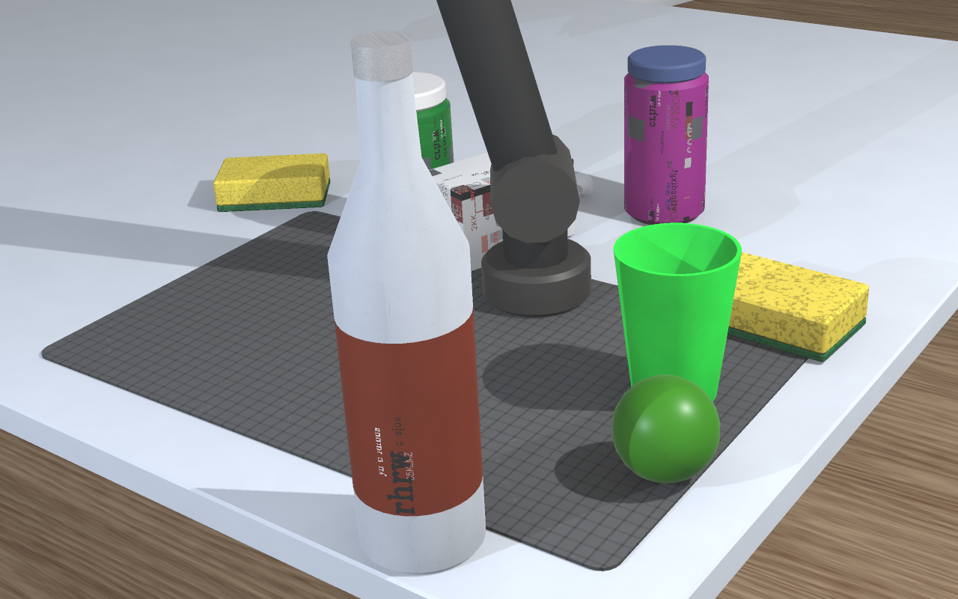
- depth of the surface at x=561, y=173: 38.1 in
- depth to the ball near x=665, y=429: 30.4 in
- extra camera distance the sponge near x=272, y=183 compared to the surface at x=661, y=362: 14.6 in
